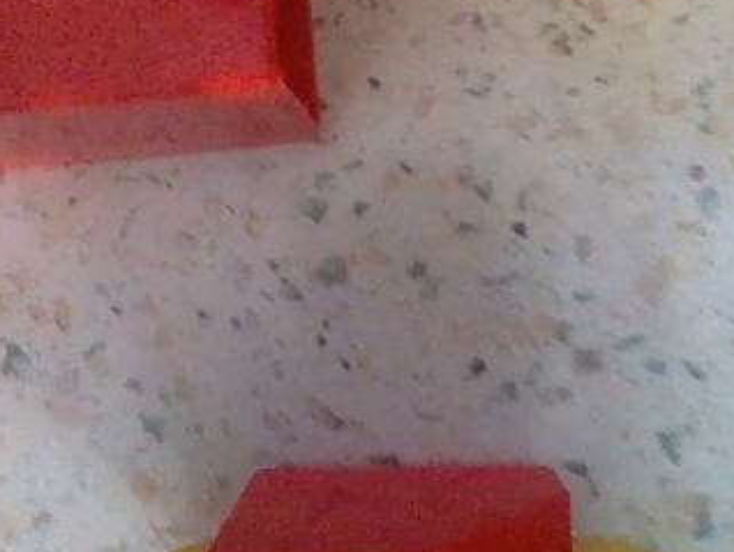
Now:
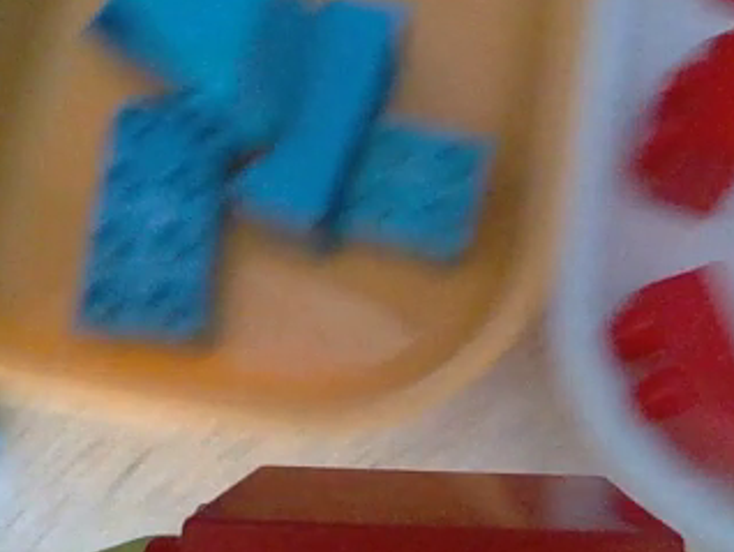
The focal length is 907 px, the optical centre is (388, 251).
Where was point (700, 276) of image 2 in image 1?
out of view
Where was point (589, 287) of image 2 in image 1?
out of view
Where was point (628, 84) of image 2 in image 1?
out of view
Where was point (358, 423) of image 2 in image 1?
out of view
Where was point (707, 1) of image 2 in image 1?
out of view
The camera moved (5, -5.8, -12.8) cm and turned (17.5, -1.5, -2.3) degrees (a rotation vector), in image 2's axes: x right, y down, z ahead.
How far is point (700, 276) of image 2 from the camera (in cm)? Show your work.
Same point in image 1: out of view, so can't triangulate
Depth by eye ~ 20.8 cm
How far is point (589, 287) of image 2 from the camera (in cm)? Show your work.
Same point in image 1: out of view, so can't triangulate
Depth by eye ~ 17.5 cm
